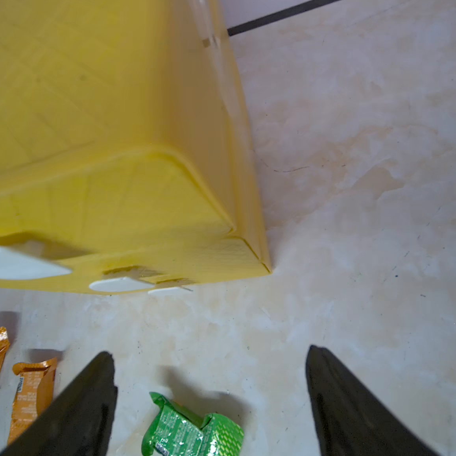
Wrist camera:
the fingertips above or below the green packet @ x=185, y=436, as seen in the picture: above
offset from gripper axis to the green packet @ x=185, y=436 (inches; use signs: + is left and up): (0.9, -6.7)
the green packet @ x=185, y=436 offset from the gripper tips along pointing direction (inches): 2.3
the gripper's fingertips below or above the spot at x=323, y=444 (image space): above
